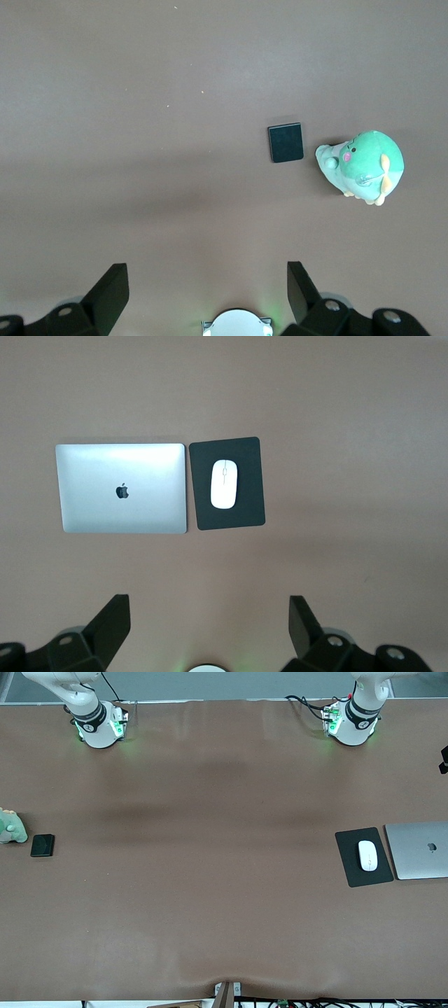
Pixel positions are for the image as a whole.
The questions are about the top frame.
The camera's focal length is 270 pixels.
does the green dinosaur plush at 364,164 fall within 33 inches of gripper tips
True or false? True
